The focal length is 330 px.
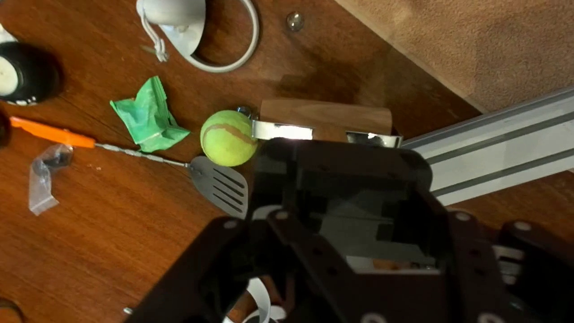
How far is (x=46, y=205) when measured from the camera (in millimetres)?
386

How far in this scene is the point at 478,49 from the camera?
362 mm

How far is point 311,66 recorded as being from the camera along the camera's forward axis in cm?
37.7

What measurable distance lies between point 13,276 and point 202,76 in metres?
0.413

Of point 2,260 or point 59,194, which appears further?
point 2,260

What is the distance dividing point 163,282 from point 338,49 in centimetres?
33.6

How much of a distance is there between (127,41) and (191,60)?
85 millimetres

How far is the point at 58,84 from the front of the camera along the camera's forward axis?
0.388 meters

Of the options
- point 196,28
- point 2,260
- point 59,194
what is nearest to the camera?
point 196,28

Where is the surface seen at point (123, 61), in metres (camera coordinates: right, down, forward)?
(-0.193, -0.118, 0.383)

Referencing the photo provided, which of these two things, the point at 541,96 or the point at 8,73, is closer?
the point at 8,73

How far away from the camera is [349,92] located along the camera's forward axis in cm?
38.5

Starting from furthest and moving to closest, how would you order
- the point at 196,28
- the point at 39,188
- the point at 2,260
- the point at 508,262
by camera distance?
1. the point at 2,260
2. the point at 39,188
3. the point at 196,28
4. the point at 508,262

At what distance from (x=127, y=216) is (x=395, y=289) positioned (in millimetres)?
433

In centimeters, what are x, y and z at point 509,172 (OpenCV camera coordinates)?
(24.4, 1.1, 36.6)

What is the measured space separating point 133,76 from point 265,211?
32.5 centimetres

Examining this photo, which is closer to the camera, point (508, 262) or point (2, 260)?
point (508, 262)

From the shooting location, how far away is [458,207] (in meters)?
0.422

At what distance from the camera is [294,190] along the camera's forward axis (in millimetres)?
146

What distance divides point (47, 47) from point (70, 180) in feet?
0.537

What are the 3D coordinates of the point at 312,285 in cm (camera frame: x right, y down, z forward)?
(0.6, 3.1, 8.4)

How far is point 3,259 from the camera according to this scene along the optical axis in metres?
0.472

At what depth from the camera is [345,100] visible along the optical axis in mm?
388
